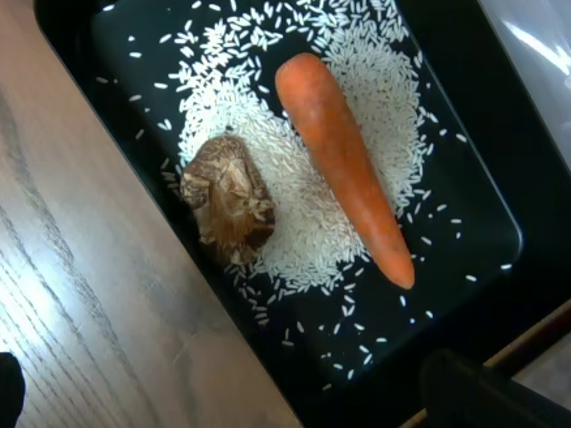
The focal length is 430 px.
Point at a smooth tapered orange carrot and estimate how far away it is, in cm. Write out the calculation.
Location: (312, 97)
Edge pixels: (291, 58), (413, 286)
Size in the image = √((413 − 291)² + (286 − 58)²) = 259 px
Physical size ≈ 13.8 cm
Depth = focal length × physical size / size in the image = 430 × 13.8 / 259 = 22.9 cm
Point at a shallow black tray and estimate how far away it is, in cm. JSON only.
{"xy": [502, 183], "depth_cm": 25.1}
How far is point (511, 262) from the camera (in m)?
0.26
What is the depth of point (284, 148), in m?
0.23
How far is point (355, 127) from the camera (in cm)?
21.8
